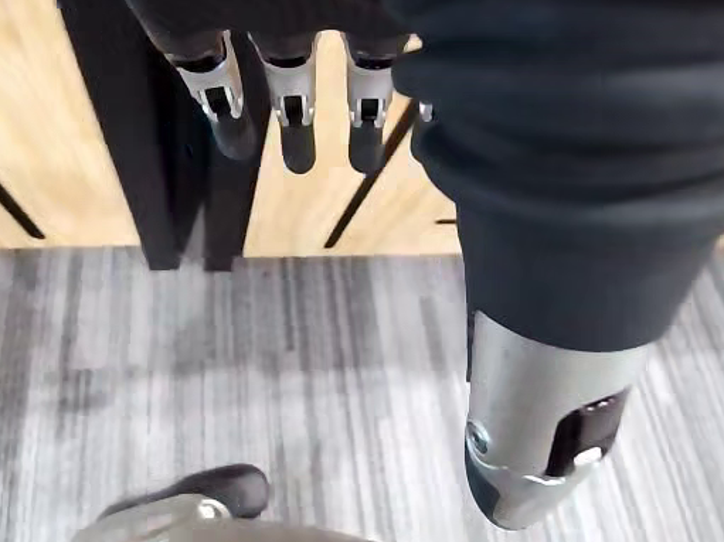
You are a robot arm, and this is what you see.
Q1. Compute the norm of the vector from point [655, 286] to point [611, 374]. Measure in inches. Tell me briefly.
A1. Around 0.8 inches.

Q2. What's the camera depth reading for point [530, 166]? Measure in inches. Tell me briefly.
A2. I'd say 2.3 inches.

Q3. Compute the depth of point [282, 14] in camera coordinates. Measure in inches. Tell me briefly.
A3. Roughly 2.8 inches.

